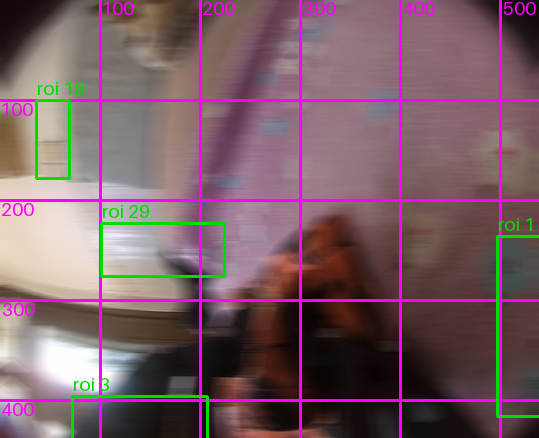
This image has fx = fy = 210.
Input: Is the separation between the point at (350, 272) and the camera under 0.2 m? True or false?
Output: true
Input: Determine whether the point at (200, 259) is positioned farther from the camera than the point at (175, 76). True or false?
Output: true
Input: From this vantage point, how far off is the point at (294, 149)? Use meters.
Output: Relative to the camera, the point at (294, 149) sits at a depth of 0.176 m.
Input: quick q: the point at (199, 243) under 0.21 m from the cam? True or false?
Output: false
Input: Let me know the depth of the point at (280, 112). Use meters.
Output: Along the camera's viewing axis, the point at (280, 112) is 0.195 m out.
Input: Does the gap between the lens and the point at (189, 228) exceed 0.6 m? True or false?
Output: false
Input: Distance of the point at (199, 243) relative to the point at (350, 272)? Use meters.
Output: Between the point at (350, 272) and the point at (199, 243), the distance is 0.398 m.
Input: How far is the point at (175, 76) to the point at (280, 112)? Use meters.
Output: The direct distance between the point at (175, 76) and the point at (280, 112) works out to 0.204 m.
